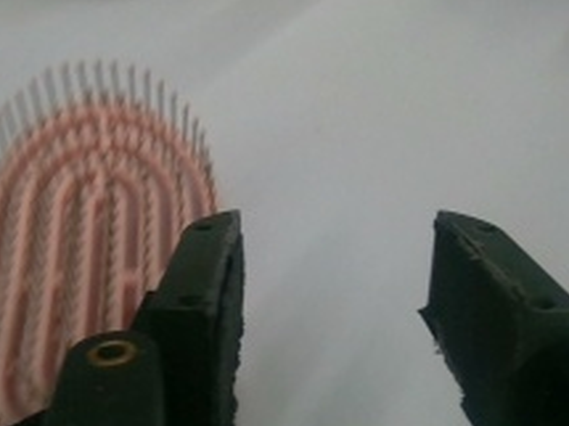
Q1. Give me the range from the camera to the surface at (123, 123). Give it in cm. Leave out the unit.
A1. 19.1

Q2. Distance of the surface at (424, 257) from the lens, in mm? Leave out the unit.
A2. 196

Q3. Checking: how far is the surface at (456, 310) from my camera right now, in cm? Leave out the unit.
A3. 9.0

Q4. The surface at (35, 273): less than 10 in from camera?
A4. Yep.

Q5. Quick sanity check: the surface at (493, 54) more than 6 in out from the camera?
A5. Yep.

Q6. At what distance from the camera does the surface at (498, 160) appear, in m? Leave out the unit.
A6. 0.226

